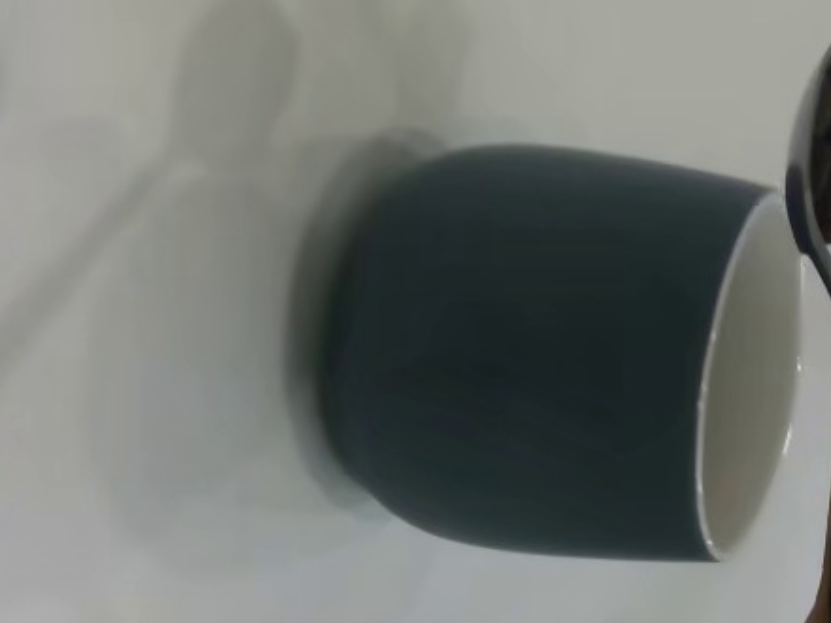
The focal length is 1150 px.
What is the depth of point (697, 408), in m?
0.22
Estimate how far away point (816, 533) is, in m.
0.86
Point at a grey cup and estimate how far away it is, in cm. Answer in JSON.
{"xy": [546, 352], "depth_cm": 23.8}
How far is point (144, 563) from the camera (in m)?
0.22
